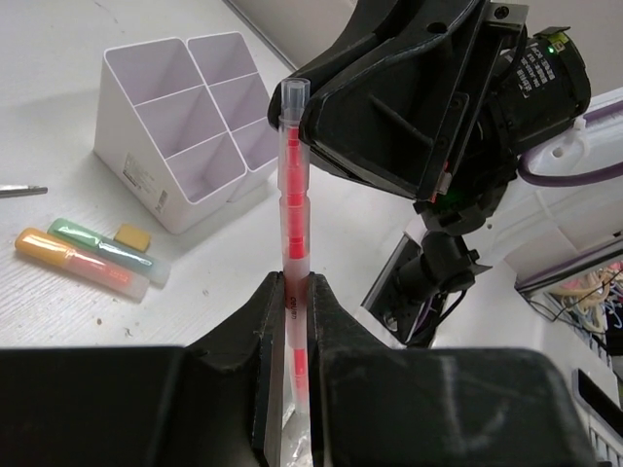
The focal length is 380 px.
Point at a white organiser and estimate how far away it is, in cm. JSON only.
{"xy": [185, 133], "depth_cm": 46.0}
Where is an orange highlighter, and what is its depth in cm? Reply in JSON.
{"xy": [33, 242], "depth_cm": 33.8}
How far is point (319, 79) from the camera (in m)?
0.119
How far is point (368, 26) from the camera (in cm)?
15.1
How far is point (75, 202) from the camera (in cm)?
39.4
